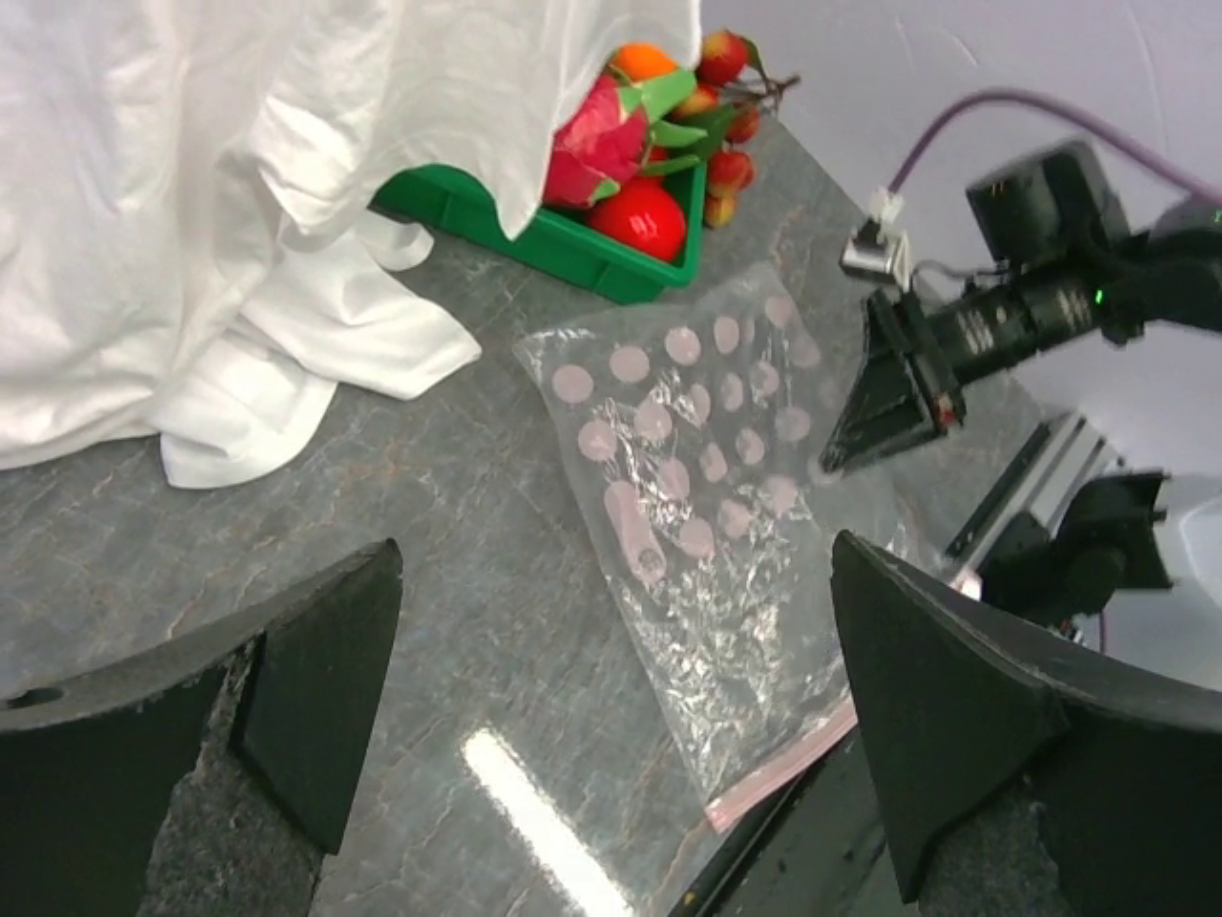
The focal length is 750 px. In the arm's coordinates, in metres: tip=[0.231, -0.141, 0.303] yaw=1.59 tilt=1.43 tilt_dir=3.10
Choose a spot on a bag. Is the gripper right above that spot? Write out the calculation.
Bag: at (709, 480)
Going straight down, the gripper lands at: (408, 774)
Gap right in the image: about 0.190 m
Gap up in the image: about 0.216 m
Image right, in the arm's axes = (cos(yaw), sin(yaw)) = (cos(1.59), sin(1.59)) = (-0.019, 1.000)
Image up, in the arm's axes = (-sin(yaw), cos(yaw)) = (-1.000, -0.019)
Move = gap right * image right + gap up * image up = 0.190 * (-0.019, 1.000) + 0.216 * (-1.000, -0.019) = (-0.220, 0.186) m
New position = tip + move = (0.231, -0.141) + (-0.220, 0.186) = (0.011, 0.045) m
Distance to move = sqrt((-0.220)^2 + 0.186^2) = 0.288 m
Lined up (within 0.02 m)? 0.288 >= 0.02, so no
